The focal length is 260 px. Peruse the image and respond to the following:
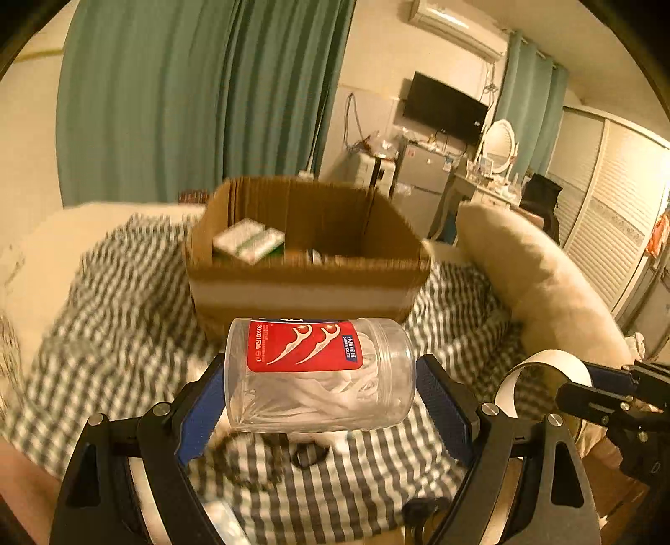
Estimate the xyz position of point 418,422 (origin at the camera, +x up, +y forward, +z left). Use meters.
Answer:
(-0.168, 0.273, -0.115)

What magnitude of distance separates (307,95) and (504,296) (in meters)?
2.004

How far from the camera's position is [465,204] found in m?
0.582

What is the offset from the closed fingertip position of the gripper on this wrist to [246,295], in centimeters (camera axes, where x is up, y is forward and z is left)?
(2.6, 11.7, 7.9)

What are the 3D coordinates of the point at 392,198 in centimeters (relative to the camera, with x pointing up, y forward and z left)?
(62.2, 169.3, -47.1)

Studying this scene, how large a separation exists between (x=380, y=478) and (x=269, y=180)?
439mm

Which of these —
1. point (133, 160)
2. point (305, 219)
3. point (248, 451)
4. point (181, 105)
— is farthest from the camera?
point (181, 105)

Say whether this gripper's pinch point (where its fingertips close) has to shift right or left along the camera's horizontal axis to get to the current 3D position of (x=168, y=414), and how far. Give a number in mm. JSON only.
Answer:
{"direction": "left", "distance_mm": 52}

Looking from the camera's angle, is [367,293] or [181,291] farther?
[181,291]

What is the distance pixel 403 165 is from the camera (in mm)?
1562

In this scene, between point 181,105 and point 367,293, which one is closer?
point 367,293

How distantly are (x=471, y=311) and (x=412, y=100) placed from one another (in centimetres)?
188.7

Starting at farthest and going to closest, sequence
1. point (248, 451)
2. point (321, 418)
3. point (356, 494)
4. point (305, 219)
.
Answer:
point (305, 219)
point (248, 451)
point (356, 494)
point (321, 418)

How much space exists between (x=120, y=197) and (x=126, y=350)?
1.014m

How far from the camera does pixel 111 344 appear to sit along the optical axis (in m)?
0.231

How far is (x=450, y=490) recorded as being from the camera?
0.196 m

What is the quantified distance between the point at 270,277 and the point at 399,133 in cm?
202.6

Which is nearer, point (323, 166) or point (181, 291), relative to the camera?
point (181, 291)

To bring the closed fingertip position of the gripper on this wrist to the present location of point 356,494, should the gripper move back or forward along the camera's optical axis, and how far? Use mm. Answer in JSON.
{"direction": "forward", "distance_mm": 61}

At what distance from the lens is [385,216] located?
393mm

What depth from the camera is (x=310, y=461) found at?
0.741 feet

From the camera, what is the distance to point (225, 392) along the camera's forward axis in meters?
0.094

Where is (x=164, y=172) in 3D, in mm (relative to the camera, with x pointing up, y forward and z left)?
(622, 1099, 875)

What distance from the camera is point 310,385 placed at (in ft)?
0.321

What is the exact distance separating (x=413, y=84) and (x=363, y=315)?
2.046 meters

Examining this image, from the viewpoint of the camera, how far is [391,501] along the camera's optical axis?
183 millimetres

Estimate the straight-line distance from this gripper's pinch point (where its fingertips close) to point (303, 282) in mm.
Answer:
127
